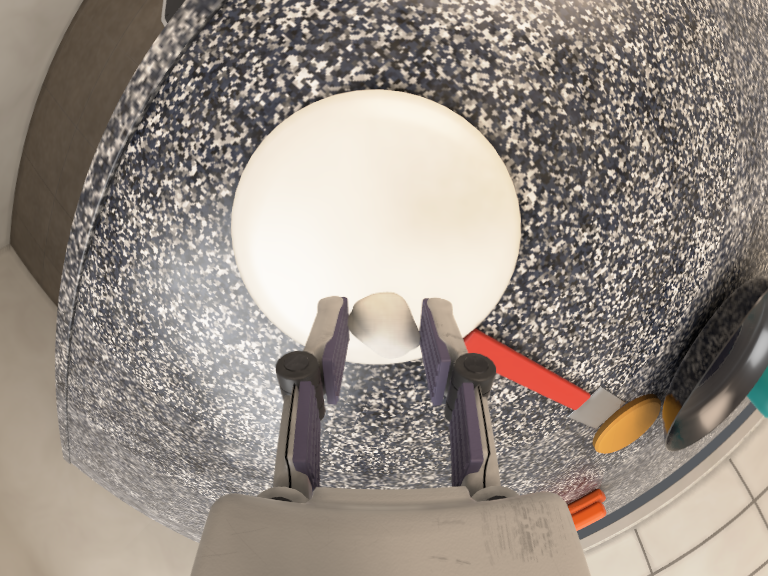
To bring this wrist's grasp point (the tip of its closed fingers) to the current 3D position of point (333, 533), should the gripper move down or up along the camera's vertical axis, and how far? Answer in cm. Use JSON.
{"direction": "down", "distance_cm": 2.0}

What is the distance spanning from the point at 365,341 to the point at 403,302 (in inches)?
1.02

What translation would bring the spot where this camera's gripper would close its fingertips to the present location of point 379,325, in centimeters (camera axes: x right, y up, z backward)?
(-0.2, 0.5, -0.4)

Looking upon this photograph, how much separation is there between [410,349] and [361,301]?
1.36 inches

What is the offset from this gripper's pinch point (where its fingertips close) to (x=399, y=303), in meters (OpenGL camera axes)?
(0.007, 0.015, -0.006)

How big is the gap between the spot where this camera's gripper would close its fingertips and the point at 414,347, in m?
0.020

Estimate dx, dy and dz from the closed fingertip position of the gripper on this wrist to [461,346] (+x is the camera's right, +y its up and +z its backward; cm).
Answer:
(2.8, 0.0, 2.4)

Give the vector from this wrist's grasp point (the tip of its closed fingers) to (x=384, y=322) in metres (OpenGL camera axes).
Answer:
(0.000, 0.006, -0.004)

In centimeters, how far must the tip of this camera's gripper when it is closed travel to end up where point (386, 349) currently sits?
1.4

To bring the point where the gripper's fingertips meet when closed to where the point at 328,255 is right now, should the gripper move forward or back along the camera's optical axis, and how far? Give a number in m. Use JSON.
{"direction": "forward", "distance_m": 0.062}

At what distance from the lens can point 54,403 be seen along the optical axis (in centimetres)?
100.2

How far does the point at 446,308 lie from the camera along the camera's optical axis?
0.133 meters

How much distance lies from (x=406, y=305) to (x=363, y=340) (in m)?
0.026

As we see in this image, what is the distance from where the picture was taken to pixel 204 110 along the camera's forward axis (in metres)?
0.163

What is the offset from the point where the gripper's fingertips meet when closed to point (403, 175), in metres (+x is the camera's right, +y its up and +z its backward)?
(0.011, 0.087, -0.039)

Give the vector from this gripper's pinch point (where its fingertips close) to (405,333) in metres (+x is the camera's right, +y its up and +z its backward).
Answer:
(0.009, 0.001, -0.008)

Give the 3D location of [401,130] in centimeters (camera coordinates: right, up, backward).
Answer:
(1.0, 8.9, -16.1)

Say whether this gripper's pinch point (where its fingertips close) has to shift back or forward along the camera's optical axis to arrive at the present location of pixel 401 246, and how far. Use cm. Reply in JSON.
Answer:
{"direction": "forward", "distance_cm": 6.0}

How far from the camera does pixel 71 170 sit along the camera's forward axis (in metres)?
0.930

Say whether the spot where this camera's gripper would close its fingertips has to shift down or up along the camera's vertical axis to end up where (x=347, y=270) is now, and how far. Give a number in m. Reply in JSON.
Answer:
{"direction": "up", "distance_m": 0.033}
